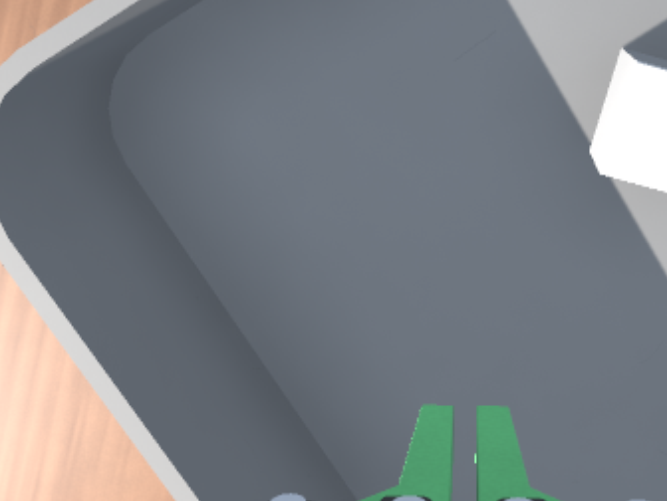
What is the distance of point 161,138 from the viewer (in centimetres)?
30.6

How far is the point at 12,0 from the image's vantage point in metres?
0.303

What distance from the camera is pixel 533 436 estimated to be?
1.046 ft

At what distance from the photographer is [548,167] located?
0.290m
